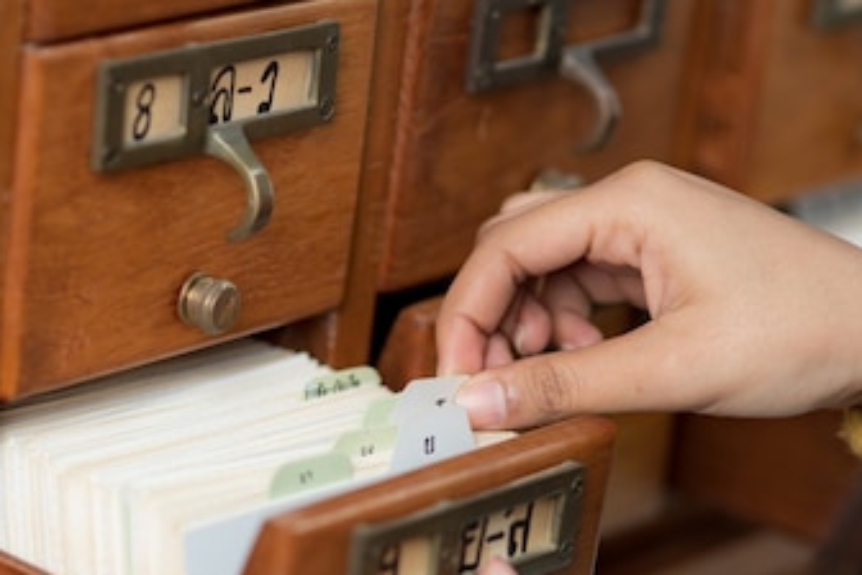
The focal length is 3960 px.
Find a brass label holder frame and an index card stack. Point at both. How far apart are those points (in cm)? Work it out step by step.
Brass label holder frame: pixel (211, 109), depth ≈ 130.2 cm
Index card stack: pixel (196, 471), depth ≈ 128.3 cm
Offset in the image plane ≈ 11.9 cm
Depth offset = 130.2 - 128.3 = 1.9 cm
Straight-line distance = sqrt(offset in the image plane^2 + depth offset^2) = sqrt(11.9^2 + 1.9^2) = 12.1 cm
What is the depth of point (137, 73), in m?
1.265
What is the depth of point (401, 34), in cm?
139.4
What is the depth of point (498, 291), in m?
1.397
